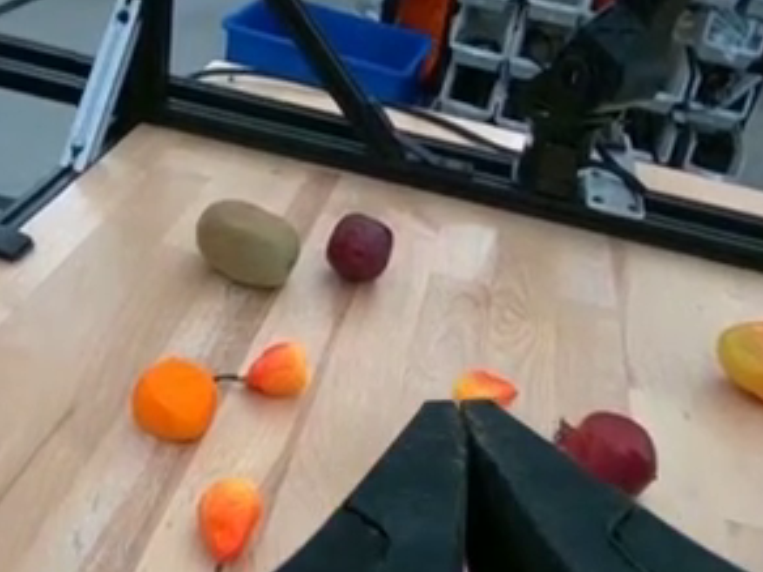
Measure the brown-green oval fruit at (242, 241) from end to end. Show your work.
Actual size ≈ 6.9 cm
Endpoints: (197, 222), (293, 264)
Apparent size = √((293 - 197)² + (264 - 222)²) = 105 px
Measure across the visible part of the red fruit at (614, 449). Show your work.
Actual size ≈ 4.6 cm
Endpoints: (580, 424), (654, 478)
Apparent size = √((654 - 580)² + (478 - 424)²) = 92 px
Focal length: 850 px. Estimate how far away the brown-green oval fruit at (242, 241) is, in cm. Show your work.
Distance from the camera = focal length × actual size / apparent size = 850 × 6.9 / 105 = 55.9 cm
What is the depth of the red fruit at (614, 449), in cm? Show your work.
Distance from the camera = focal length × actual size / apparent size = 850 × 4.6 / 92 = 42.5 cm
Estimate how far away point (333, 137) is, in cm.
74.7
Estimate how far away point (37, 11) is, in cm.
310.4
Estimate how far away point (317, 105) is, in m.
0.813
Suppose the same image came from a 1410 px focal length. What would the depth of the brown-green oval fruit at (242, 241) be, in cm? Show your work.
Distance from the camera = focal length × actual size / apparent size = 1410 × 6.9 / 105 = 92.7 cm
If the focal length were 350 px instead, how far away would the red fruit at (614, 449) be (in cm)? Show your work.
Distance from the camera = focal length × actual size / apparent size = 350 × 4.6 / 92 = 17.5 cm
